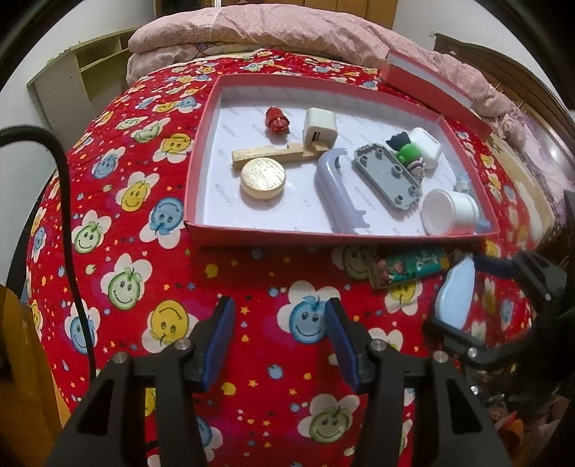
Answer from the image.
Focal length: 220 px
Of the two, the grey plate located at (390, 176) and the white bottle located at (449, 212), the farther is the grey plate.
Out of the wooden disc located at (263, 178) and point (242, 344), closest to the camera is point (242, 344).
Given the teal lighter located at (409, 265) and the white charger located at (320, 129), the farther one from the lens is the white charger.
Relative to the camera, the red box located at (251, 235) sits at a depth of 111 mm.
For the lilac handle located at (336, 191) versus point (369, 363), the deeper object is the lilac handle located at (336, 191).
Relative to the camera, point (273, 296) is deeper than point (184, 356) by 60 mm.
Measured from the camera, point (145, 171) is 152 mm away.
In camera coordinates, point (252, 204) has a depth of 147 mm.
